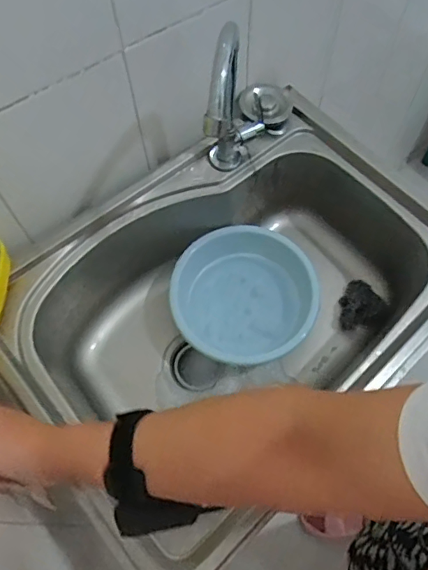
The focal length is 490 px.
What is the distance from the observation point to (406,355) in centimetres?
59.2

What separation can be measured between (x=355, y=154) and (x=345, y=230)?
0.140 m

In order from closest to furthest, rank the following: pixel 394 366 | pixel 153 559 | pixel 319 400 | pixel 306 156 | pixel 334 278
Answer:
1. pixel 319 400
2. pixel 153 559
3. pixel 394 366
4. pixel 306 156
5. pixel 334 278

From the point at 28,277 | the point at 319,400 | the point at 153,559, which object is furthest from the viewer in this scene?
the point at 28,277

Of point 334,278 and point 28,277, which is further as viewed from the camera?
point 334,278

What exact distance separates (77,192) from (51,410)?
0.302 metres

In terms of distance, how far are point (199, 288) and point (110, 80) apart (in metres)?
0.340

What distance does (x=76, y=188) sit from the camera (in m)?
0.712

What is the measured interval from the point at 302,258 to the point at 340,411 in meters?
0.469

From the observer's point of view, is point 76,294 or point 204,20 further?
point 76,294

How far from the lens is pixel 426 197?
1636 millimetres

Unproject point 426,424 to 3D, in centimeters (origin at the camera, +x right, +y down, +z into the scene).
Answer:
(11.2, 7.3, 25.5)

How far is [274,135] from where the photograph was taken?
2.492 ft

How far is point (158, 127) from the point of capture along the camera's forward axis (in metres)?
0.705

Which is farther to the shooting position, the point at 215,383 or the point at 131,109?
the point at 215,383

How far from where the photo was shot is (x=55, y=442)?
0.428 meters

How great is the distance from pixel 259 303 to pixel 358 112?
113.6 cm

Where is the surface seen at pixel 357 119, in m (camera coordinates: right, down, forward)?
(0.509, -0.586, 1.656)

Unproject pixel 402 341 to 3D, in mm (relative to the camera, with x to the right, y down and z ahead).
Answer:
(237, 71, 604)

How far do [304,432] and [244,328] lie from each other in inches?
18.31

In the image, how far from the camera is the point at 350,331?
798 mm

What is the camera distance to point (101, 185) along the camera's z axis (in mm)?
726

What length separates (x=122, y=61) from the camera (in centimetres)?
58.3
